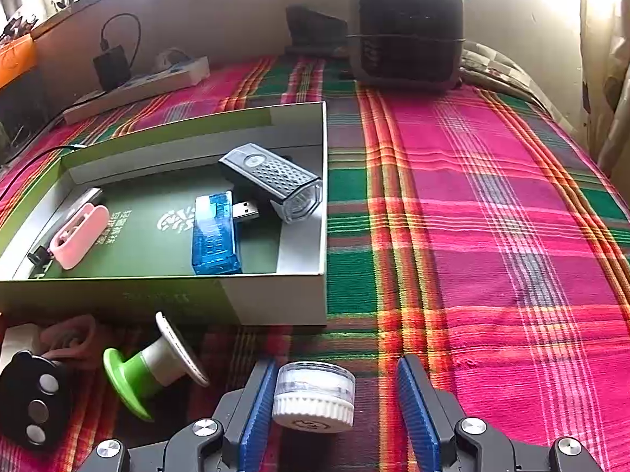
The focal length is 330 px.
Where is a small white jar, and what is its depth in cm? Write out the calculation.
Pixel: (314, 396)
Edge pixels: (274, 392), (354, 401)
Apparent size = √((354 - 274)² + (401 - 392)²) = 81 px
True size ≈ 2.6 cm
Depth = focal length × true size / apparent size = 330 × 2.6 / 81 = 10.6 cm
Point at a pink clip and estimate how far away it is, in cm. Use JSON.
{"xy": [80, 236], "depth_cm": 16.4}
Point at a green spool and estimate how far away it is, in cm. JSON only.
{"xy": [150, 363], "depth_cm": 10.6}
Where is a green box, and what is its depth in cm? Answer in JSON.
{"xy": [164, 296], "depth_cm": 12.2}
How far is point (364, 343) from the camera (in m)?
0.14
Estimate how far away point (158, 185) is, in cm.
21.2
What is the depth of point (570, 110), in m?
0.43
